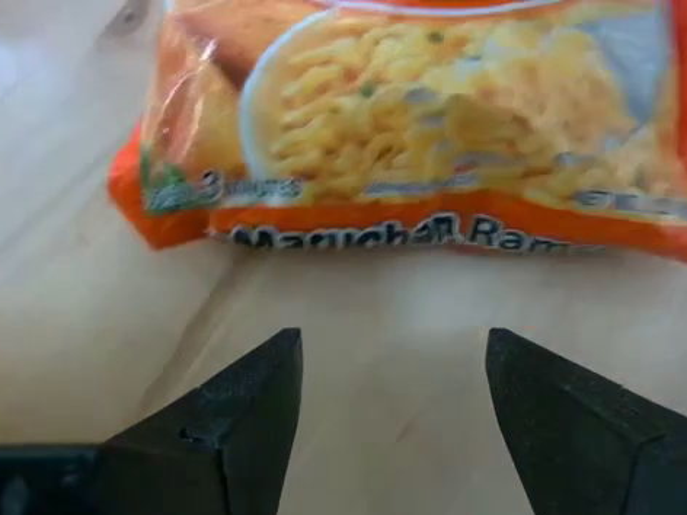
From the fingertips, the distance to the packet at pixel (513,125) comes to 2.1 inches.
